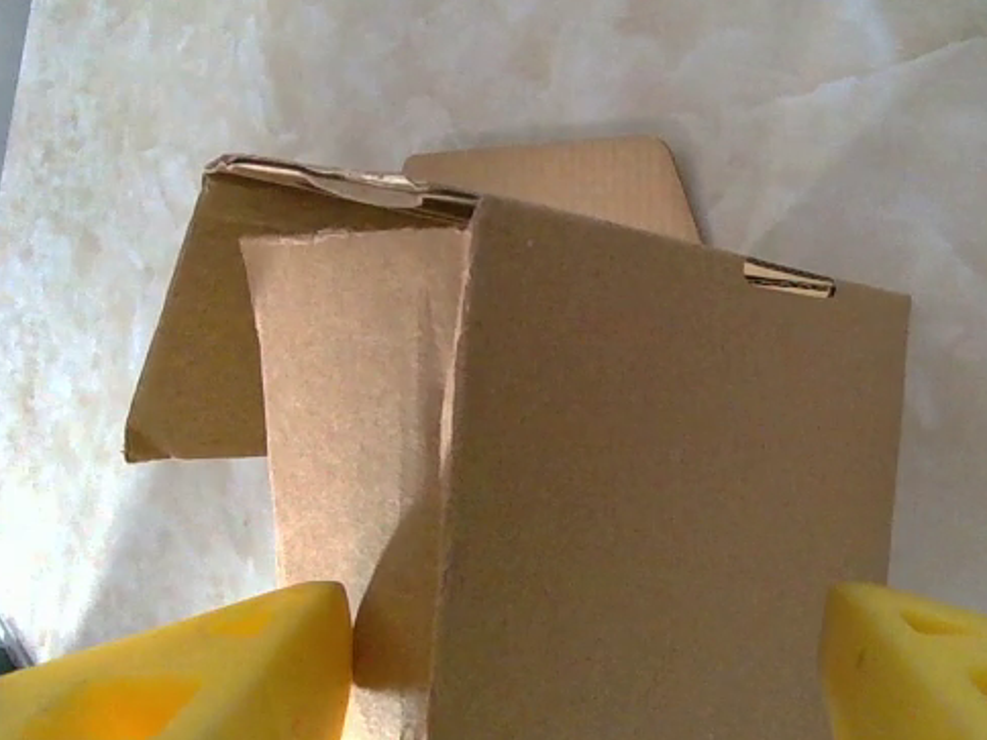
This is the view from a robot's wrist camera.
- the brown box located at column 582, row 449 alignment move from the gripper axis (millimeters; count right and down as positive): [-1, -20]
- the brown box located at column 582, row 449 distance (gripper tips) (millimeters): 21
